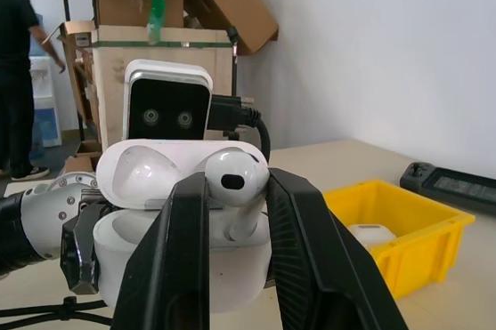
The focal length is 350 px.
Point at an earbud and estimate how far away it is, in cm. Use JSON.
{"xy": [236, 179], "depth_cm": 9.4}
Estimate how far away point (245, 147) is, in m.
0.114
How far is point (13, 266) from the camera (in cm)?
23.9
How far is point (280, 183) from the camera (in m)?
0.086
